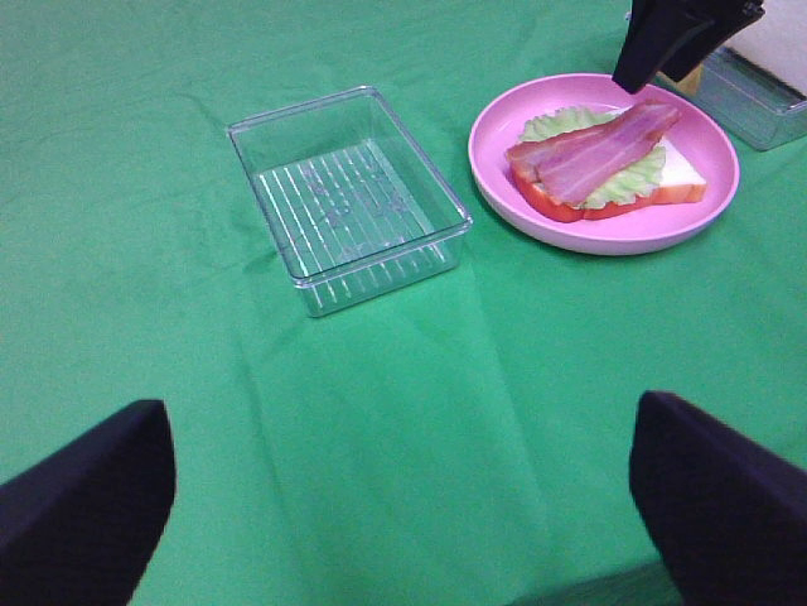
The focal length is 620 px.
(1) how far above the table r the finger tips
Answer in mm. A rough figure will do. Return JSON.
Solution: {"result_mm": 243}
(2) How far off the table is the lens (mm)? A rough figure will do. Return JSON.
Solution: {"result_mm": 356}
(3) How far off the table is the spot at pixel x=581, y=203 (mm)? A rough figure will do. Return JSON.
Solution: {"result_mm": 23}
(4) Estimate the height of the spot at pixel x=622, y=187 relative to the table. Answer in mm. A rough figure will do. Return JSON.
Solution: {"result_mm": 25}
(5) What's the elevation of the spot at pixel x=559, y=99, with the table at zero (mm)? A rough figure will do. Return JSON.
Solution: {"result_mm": 18}
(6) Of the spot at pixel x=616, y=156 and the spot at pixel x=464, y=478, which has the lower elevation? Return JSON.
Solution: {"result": "spot at pixel x=464, y=478"}
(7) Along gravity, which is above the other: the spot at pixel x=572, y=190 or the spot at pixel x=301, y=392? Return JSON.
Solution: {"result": "spot at pixel x=572, y=190"}
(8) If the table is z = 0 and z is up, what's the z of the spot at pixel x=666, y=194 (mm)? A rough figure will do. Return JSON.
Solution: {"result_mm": 17}
